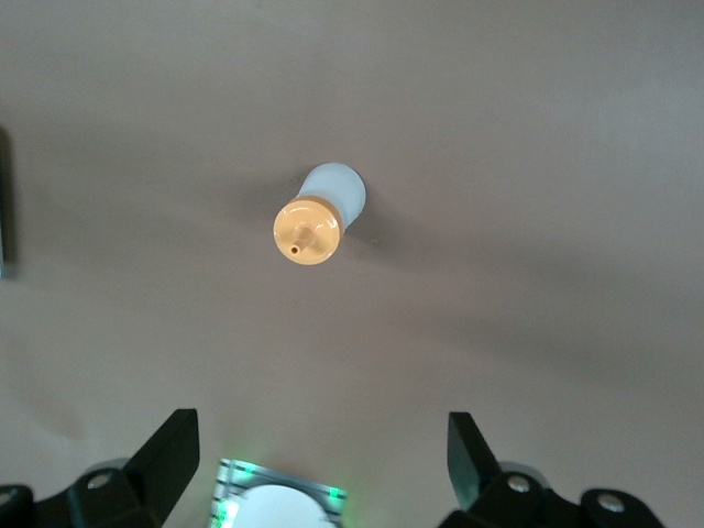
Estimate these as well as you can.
> How far away from the viewer does the spot at pixel (x=286, y=83) sit in centimeters?
Its depth is about 44.4 centimetres.
> In this picture, how far from the camera is the spot at pixel (x=603, y=52) in centimeters?
About 40.6 centimetres from the camera.
> Of the two, the spot at pixel (x=426, y=85) and the spot at pixel (x=222, y=304), which is closest to the camera?
The spot at pixel (x=426, y=85), by the look of it.
> So is the spot at pixel (x=589, y=407) further from the camera than 100 centimetres, would you say? (Y/N)
N
